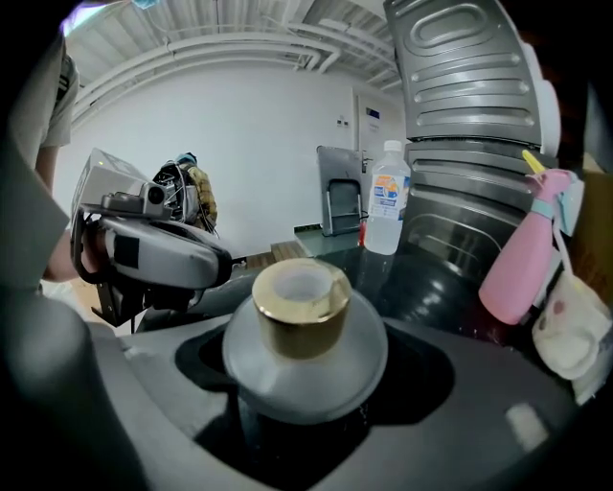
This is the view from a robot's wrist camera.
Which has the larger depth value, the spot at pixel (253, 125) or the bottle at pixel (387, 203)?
spot at pixel (253, 125)
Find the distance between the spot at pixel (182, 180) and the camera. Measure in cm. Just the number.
63.6
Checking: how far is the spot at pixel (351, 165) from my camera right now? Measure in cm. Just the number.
173.9
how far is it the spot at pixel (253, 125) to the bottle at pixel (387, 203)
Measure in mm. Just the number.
1838
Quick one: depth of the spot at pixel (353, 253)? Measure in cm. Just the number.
26.3
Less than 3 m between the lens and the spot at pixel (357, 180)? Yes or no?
yes
